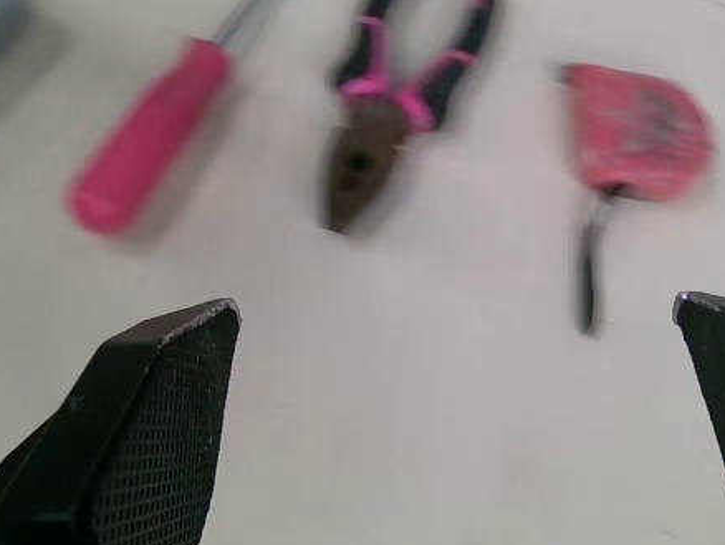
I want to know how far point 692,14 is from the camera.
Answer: In this image, the depth of point 692,14 is roughly 31.0 centimetres.
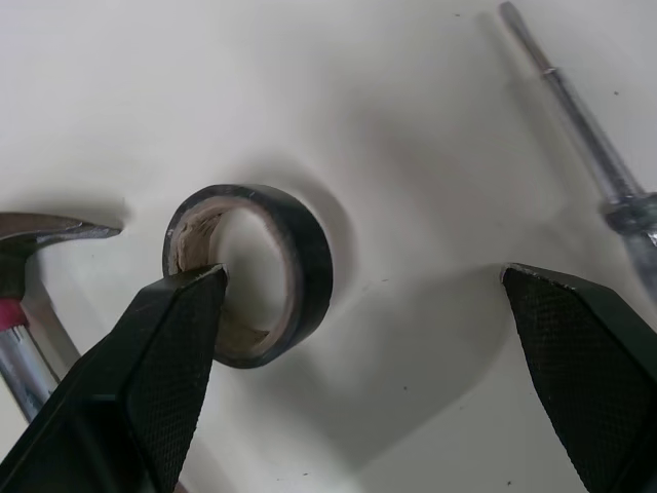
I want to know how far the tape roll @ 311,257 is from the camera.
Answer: In this image, the depth of the tape roll @ 311,257 is roughly 9.0 centimetres.
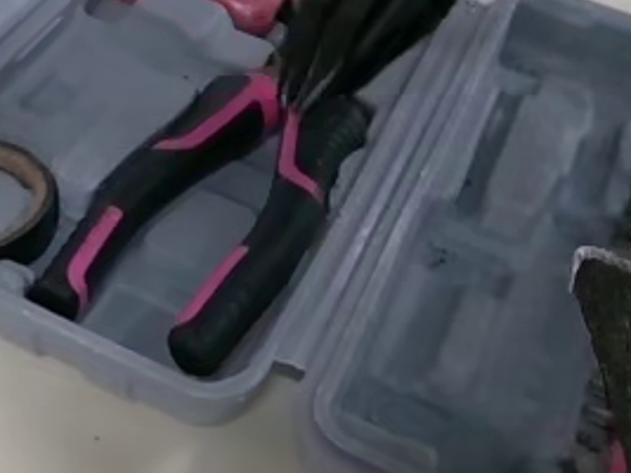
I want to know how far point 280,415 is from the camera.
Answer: In this image, the depth of point 280,415 is roughly 22.9 centimetres.
